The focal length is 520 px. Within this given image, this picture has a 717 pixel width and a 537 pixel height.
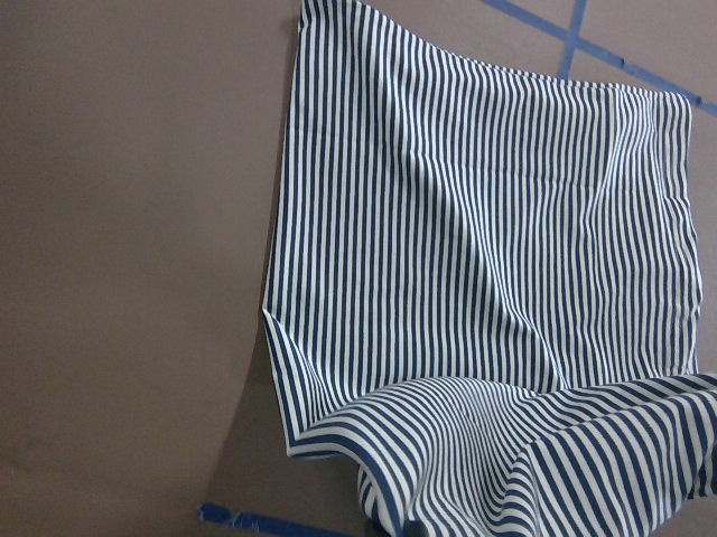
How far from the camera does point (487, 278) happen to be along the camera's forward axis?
0.359m

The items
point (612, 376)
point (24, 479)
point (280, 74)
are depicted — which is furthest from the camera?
point (612, 376)

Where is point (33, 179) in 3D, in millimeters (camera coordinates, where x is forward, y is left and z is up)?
(310, 195, 55)

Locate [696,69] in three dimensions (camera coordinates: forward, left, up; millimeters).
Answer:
(436, -284, 170)

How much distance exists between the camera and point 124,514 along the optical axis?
30.9cm

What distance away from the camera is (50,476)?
0.303 meters

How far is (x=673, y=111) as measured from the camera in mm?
421

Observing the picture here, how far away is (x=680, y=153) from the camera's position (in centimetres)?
42.2

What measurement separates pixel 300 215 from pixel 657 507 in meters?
0.253

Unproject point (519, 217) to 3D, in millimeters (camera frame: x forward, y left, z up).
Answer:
(384, -118, 40)

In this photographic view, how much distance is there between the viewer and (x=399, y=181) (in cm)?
35.5

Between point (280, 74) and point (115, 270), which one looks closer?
point (115, 270)

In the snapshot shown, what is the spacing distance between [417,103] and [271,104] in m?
0.100

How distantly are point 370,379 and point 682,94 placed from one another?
354 mm

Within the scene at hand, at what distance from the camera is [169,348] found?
32.1 cm

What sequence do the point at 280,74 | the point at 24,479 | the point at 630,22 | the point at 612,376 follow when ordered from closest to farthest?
the point at 24,479 → the point at 280,74 → the point at 612,376 → the point at 630,22

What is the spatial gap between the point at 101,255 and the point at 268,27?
0.185 m

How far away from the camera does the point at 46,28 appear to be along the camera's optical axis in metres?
0.318

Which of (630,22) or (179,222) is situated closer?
(179,222)

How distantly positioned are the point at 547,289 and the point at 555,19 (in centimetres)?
21.1

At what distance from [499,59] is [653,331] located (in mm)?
240

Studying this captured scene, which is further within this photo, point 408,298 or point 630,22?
point 630,22

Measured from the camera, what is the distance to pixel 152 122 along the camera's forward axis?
0.329 metres
